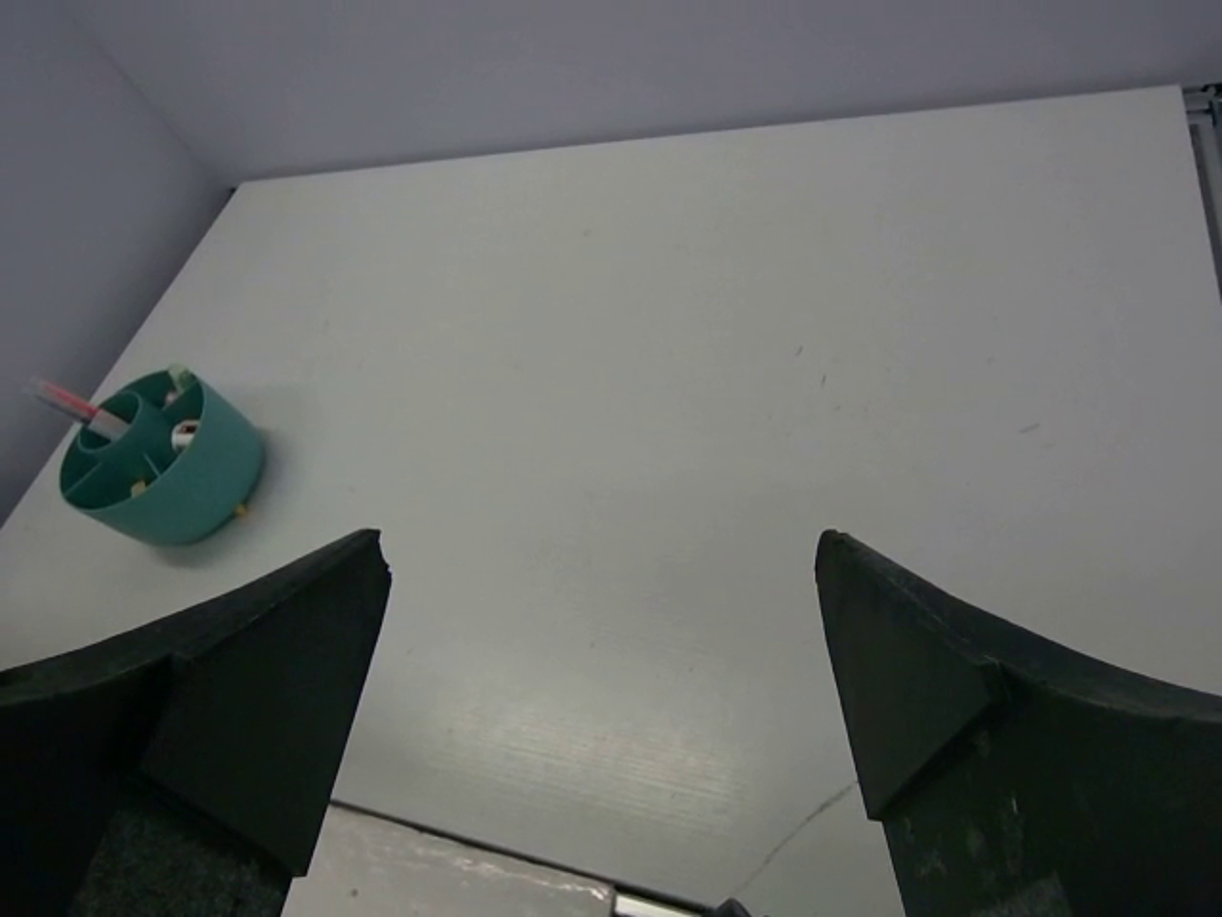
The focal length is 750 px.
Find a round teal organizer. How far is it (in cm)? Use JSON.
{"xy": [197, 488], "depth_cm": 63.5}
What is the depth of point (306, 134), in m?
0.942
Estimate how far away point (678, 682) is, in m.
0.492
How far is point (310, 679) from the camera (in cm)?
11.3
